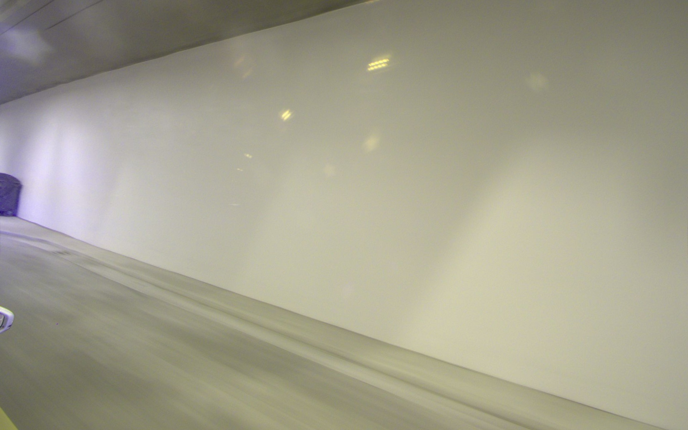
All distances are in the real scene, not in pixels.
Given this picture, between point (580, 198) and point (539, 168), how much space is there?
0.47 metres

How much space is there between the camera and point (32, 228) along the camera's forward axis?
10809mm

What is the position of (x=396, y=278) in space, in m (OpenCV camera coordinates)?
(0.63, 0.65, 4.43)

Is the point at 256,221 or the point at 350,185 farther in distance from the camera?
the point at 256,221

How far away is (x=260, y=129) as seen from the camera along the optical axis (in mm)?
5848

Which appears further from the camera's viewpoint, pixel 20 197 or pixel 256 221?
pixel 20 197

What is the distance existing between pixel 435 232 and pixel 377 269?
2.90 ft

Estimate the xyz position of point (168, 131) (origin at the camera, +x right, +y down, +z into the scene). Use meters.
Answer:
(-3.68, -1.87, 7.35)

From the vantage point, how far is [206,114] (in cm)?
666

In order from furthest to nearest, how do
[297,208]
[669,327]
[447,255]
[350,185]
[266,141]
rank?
1. [266,141]
2. [297,208]
3. [350,185]
4. [447,255]
5. [669,327]

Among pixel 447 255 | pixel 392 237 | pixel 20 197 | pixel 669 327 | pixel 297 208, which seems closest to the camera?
pixel 669 327

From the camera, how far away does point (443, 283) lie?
412 cm

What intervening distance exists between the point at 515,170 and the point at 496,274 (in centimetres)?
109

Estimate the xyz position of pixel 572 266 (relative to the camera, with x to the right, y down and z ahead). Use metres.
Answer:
(2.20, 0.39, 3.43)

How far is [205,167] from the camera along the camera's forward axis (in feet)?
21.8

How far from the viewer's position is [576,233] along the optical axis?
344 centimetres

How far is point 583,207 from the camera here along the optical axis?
11.2 ft

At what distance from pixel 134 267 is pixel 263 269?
3.32 m

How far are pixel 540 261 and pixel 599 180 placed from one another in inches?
36.1

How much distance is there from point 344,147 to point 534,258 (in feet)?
8.97

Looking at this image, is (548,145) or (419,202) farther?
(419,202)

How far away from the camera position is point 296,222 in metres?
5.36

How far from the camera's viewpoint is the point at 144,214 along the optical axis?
7.76 metres
